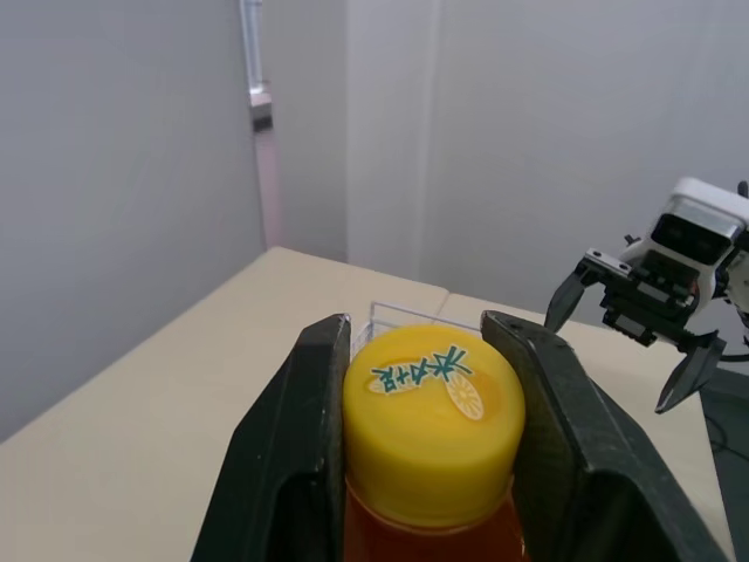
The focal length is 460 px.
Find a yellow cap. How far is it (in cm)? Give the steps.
Pixel: (435, 406)
Endpoints: (433, 324), (433, 527)
Span in the image = 527 − 324 = 203 px
True span ≈ 3.4 cm
Depth = focal length × true span ÷ span in the image = 460 × 3.4 ÷ 203 = 7.7 cm
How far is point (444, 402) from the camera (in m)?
0.073
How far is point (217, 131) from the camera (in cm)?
83.6
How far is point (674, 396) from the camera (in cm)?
28.2
